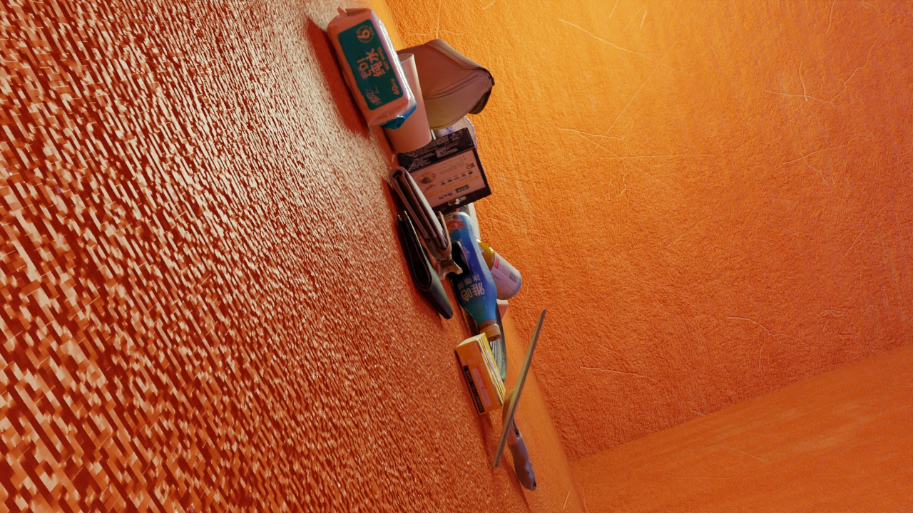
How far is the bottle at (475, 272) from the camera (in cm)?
104.7
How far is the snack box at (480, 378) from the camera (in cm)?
84.6
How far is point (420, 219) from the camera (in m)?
0.791
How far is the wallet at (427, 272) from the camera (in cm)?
73.9
